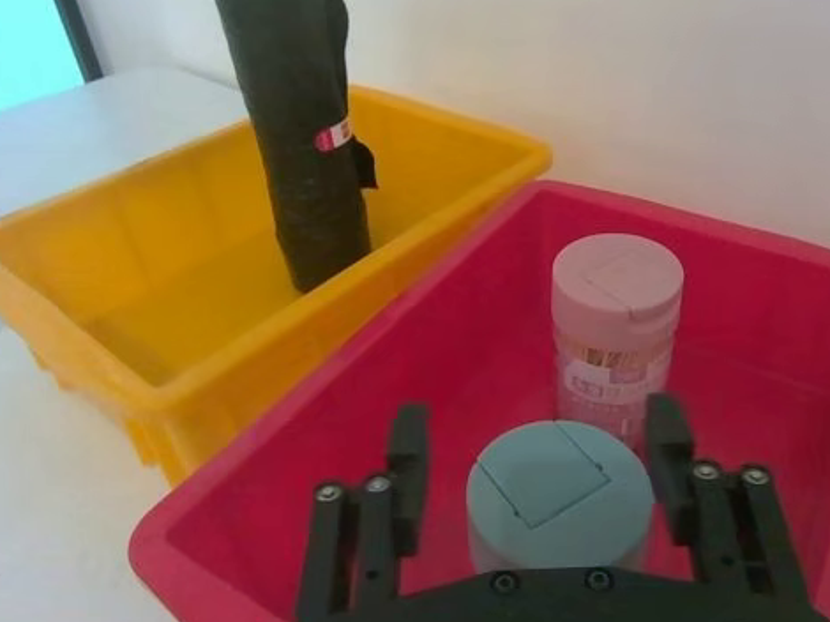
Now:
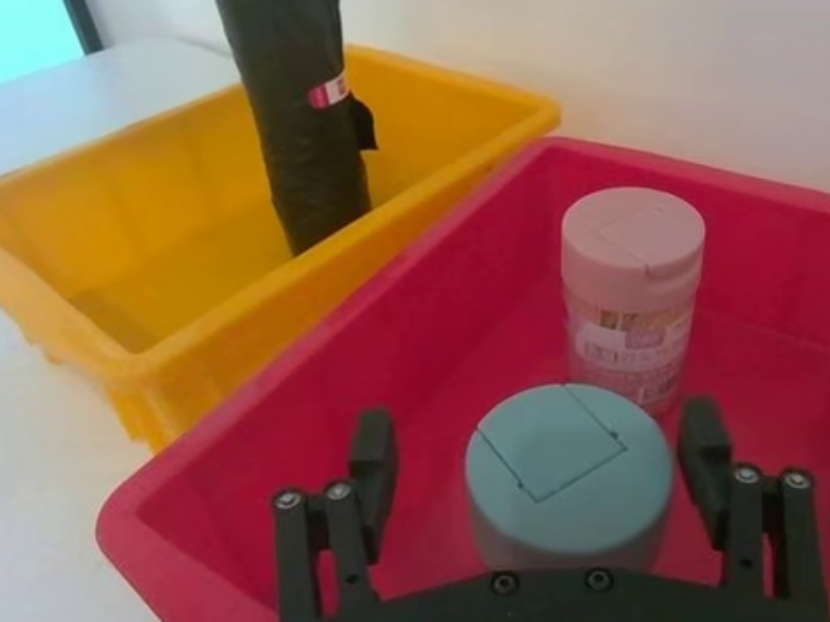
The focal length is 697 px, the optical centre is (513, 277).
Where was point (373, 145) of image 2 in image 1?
[373, 184]
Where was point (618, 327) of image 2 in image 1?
[604, 364]
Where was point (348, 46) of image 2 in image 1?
[351, 89]
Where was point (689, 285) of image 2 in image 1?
[669, 325]
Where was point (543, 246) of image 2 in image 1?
[533, 282]
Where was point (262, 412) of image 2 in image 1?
[276, 442]
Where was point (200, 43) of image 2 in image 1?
[201, 73]
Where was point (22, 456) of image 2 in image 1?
[37, 480]
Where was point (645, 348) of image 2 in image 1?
[628, 384]
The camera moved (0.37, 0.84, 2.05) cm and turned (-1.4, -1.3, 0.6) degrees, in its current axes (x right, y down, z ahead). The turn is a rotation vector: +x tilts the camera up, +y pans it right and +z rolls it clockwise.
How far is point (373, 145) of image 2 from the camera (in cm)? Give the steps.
In image 1: (373, 184)
Lens distortion: small
Without the rotation = (373, 184) rotated by (1.4, 1.3, -0.6) degrees = (388, 168)
Parallax in y = 168 - 145 = 23 px
Pixels from centre = 168 - 277 = -109 px
Depth = (focal length * move down - pixels from centre * move ahead) / parallax = (697 * 0.84 - (-109) * 2.05) / 23 = (585.48 - (-223.45)) / 23 = 808.93 / 23 = 35.2 cm
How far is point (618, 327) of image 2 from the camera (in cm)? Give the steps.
In image 1: (604, 364)
Lens distortion: small
Without the rotation = (604, 364) rotated by (1.4, 1.3, -0.6) degrees = (621, 346)
Parallax in y = 346 - 327 = 19 px
Pixels from centre = 346 - 277 = 69 px
Depth = (focal length * move down - pixels from centre * move ahead) / parallax = (697 * 0.84 - 69 * 2.05) / 19 = (585.48 - 141.45) / 19 = 444.03 / 19 = 23.4 cm
